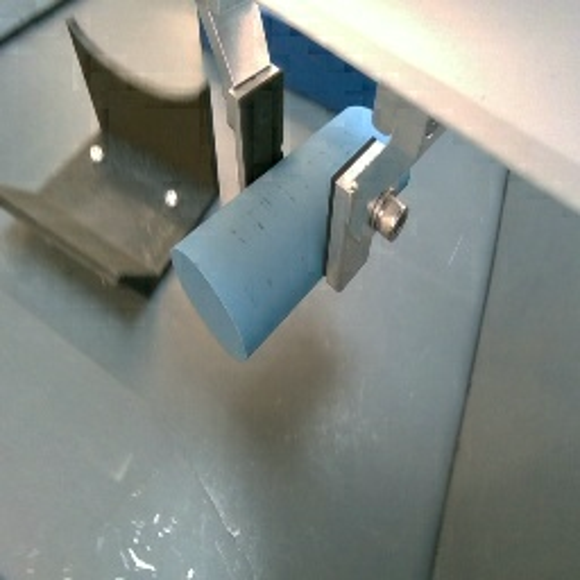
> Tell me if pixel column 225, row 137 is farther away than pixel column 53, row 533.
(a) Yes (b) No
a
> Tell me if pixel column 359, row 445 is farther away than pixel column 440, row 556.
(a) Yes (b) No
a
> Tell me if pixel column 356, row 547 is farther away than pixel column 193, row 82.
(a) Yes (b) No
b
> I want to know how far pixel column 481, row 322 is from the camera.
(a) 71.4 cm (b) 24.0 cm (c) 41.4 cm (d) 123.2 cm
b
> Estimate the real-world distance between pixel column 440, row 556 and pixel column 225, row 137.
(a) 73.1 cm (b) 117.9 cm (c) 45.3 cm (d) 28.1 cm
d
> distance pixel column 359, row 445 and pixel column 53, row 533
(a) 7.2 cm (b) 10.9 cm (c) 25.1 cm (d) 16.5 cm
d
